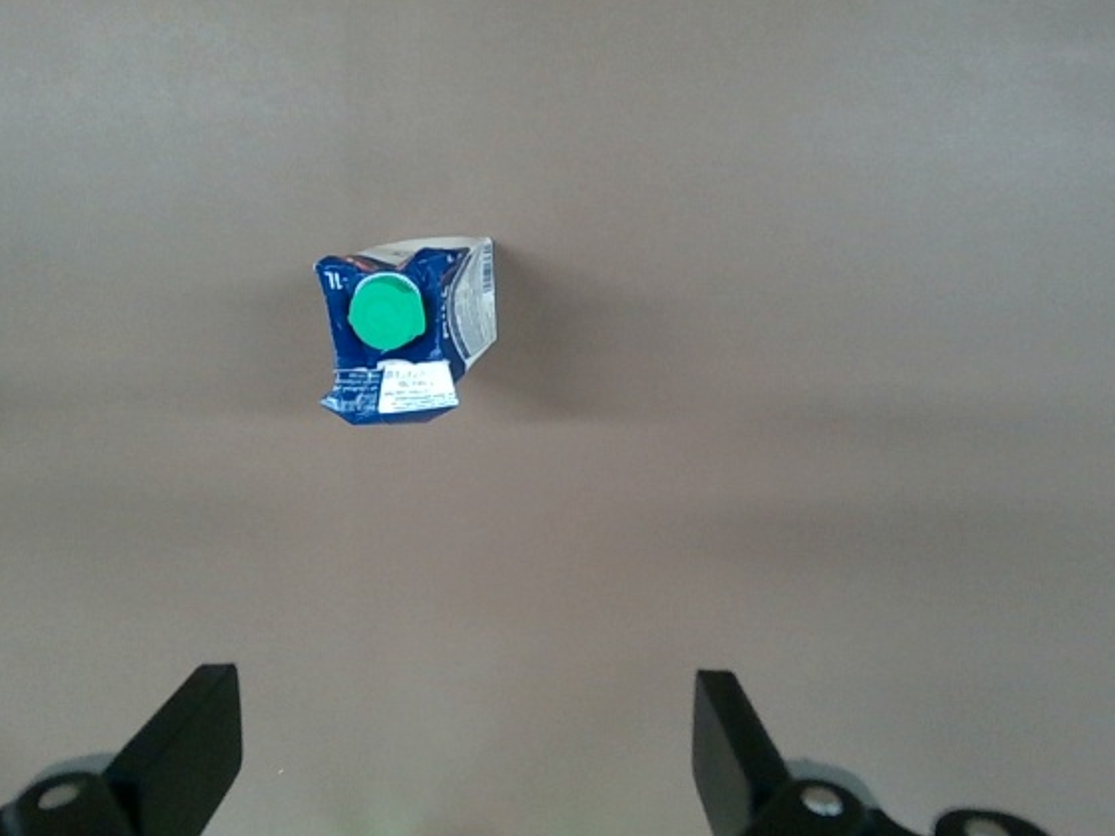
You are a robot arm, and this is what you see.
what is distance of the green cap to the camera
Answer:
Around 33.7 cm
To grasp the green cap, what opening width is needed?
Answer:
Around 3.4 cm
